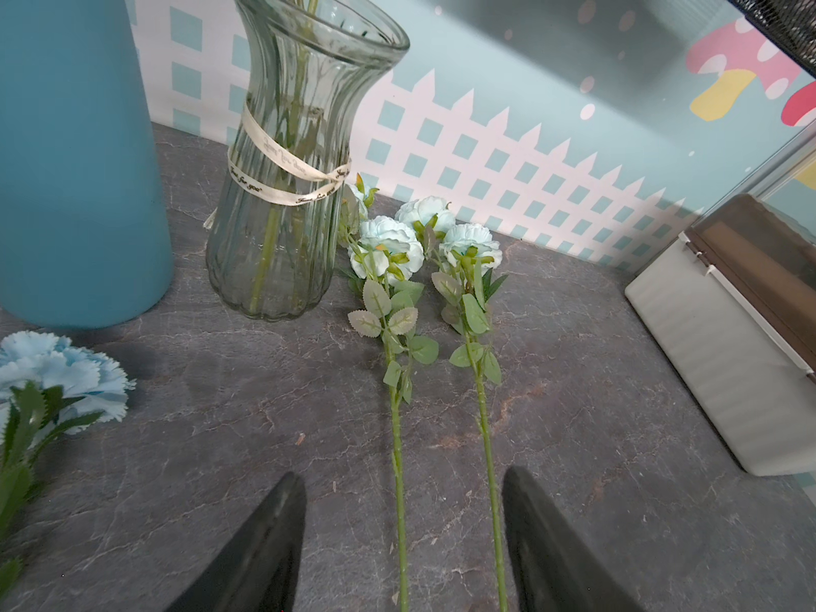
If the aim is to nudge the cream ribbon at (270, 147) so it ends up nearer the blue carnation at (39, 358), should the gripper contact the cream ribbon at (270, 147) on its right or left side from the camera's perspective? -> right
Which gripper side, left or right, should face away from the cream ribbon at (270, 147) for a sideways push, as the camera sees it? -> right
If you covered the half of the photo that does show the blue carnation at (39, 358), which half would stay visible, right or left? -> right
